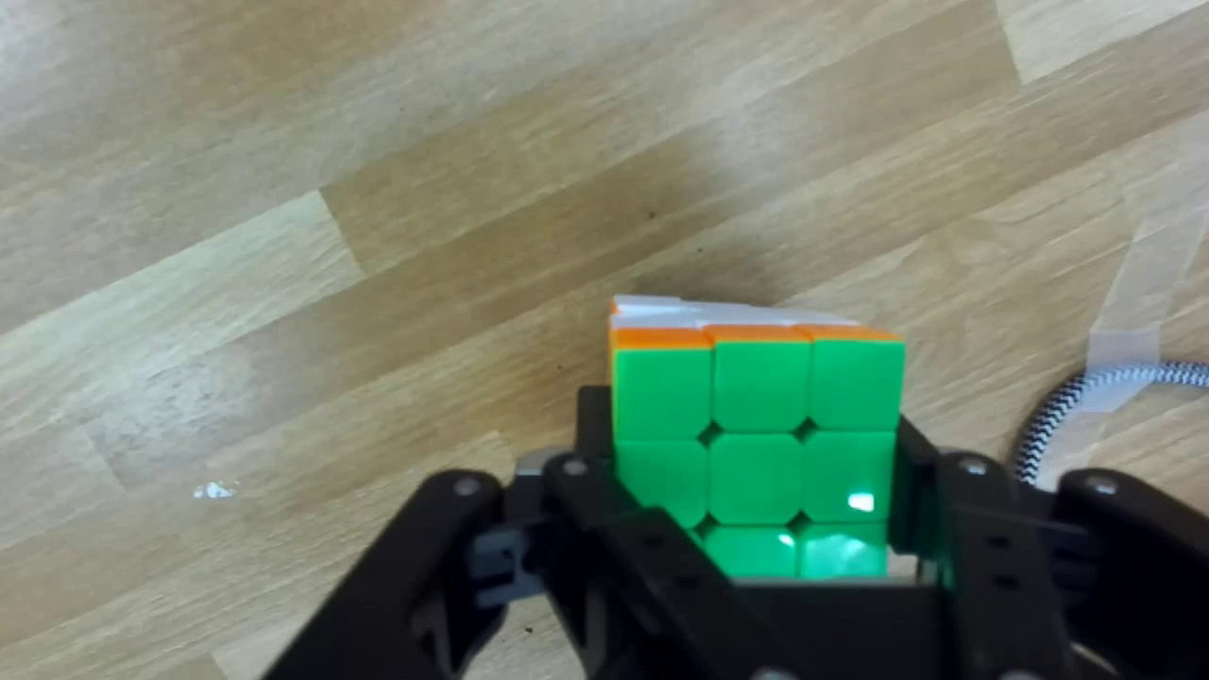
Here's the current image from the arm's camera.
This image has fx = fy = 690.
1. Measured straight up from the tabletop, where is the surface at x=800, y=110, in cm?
0.0
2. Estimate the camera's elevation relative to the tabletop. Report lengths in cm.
19.6
